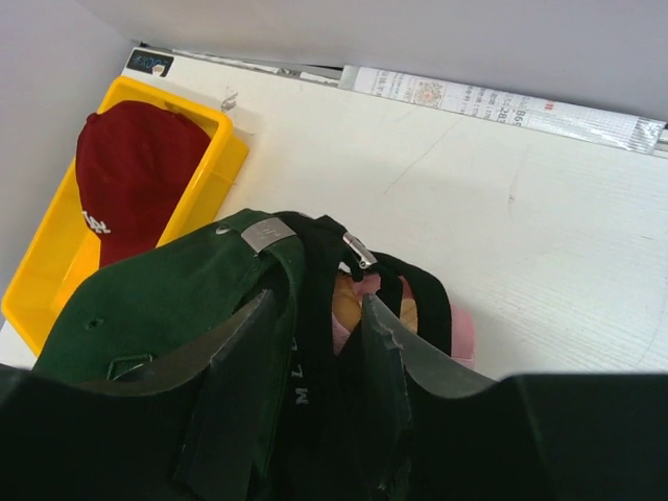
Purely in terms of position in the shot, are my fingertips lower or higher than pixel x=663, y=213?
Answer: lower
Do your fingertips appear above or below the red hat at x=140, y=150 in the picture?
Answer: below
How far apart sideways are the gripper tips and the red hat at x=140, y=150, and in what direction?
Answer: left by 22.4cm
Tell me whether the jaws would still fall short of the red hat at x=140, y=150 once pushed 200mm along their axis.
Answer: yes
